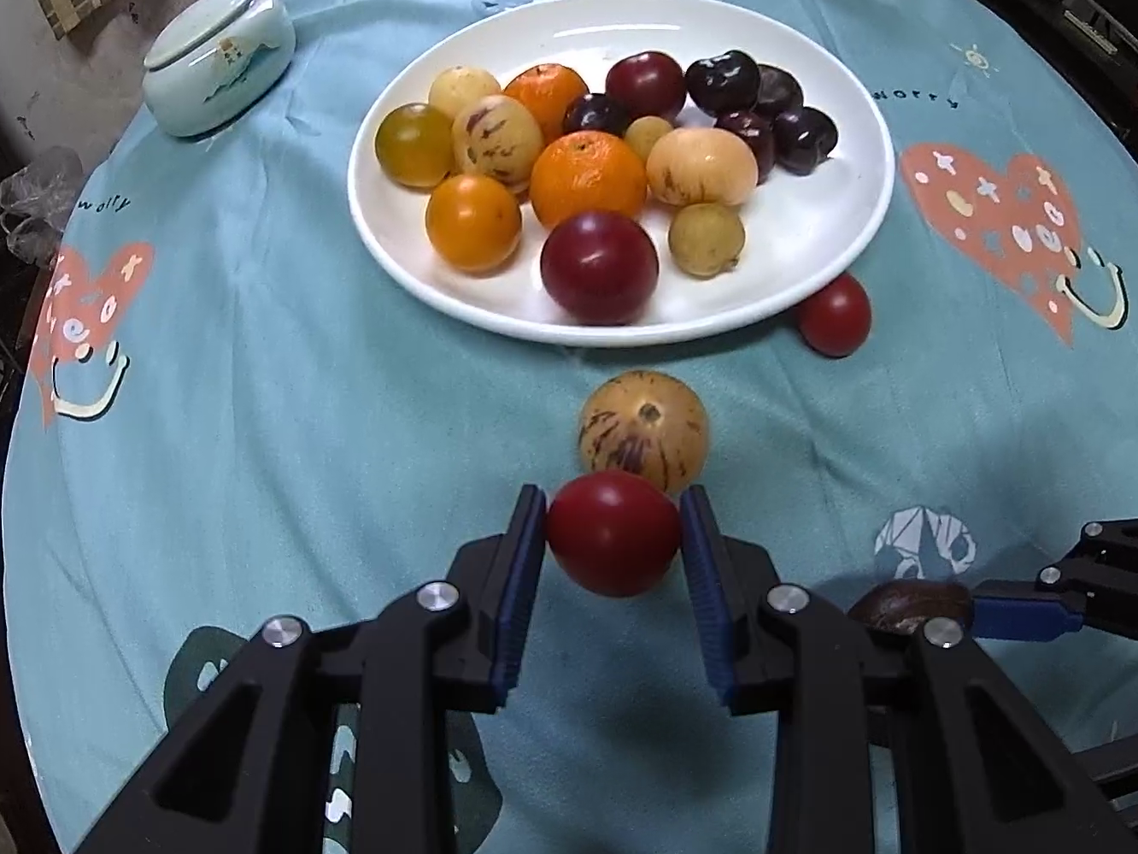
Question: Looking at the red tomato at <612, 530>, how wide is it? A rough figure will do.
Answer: ~3 cm.

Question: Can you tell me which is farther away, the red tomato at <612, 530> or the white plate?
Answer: The white plate.

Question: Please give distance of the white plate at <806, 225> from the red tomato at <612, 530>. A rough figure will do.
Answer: ~16 cm.

